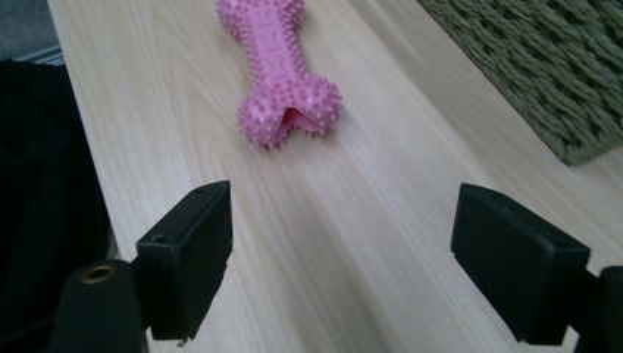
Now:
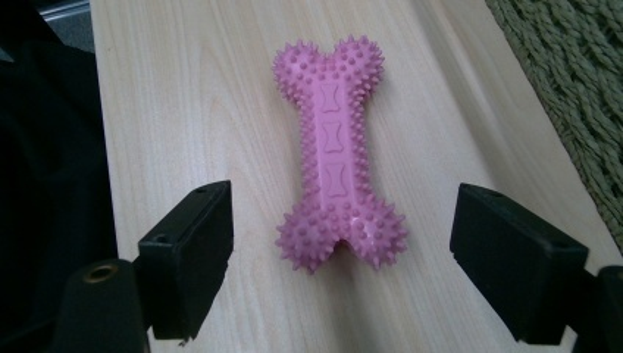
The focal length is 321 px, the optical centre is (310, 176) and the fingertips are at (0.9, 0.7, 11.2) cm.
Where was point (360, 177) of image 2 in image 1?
[297, 64]
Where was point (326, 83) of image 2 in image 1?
[260, 8]
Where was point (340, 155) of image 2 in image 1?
[278, 51]
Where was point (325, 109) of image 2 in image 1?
[261, 24]
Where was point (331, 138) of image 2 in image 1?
[269, 41]
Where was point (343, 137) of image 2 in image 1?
[278, 39]
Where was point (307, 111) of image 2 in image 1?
[248, 30]
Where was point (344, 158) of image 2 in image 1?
[282, 52]
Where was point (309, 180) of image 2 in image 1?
[256, 74]
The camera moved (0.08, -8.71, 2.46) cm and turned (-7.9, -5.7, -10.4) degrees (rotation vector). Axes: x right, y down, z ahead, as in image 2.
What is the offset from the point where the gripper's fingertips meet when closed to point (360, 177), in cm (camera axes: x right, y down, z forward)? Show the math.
In image 1: (297, 64)
Lens distortion: small
Without the rotation = (297, 64) rotated by (7.9, 5.7, 10.4) degrees = (355, 14)
Parallax in y = 14 - 177 = -163 px
Pixels from centre = 14 - 176 = -162 px
Depth = (focal length · move down - pixels from centre · move ahead) / parallax = (321 · (-8.71) - (-162) · 2.46) / (-163) = (-2795.91 - (-398.52)) / (-163) = -2397.39 / (-163) = 14.7 cm
Right of the camera = (x - centre x) · depth / focal length = (360 - 310) · 14.7 / 321 = 2.3 cm
Down from the camera = (y - centre y) · depth / focal length = (177 - 176) · 14.7 / 321 = 0.0 cm
From the fingertips = (right, down, depth) - fingertips = (2.3, 0.0, 14.7) - (0.9, 0.7, 11.2) = (1.4, -0.7, 3.5) cm
Between the fingers? no
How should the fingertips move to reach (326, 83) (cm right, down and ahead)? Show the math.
In image 1: (260, 8)
Lens distortion: small
Without the rotation = (260, 8) rotated by (7.9, 5.7, 10.4) degrees = (327, -56)
Parallax in y = -56 - 83 = -139 px
Pixels from centre = -56 - 176 = -232 px
Depth = (focal length · move down - pixels from centre · move ahead) / parallax = (321 · (-8.71) - (-232) · 2.46) / (-139) = (-2795.91 - (-570.72)) / (-139) = -2225.19 / (-139) = 16.0 cm
Right of the camera = (x - centre x) · depth / focal length = (326 - 310) · 16.0 / 321 = 0.8 cm
Down from the camera = (y - centre y) · depth / focal length = (83 - 176) · 16.0 / 321 = -4.6 cm
From the fingertips = (right, down, depth) - fingertips = (0.8, -4.6, 16.0) - (0.9, 0.7, 11.2) = (-0.1, -5.3, 4.8) cm
Between the fingers? no
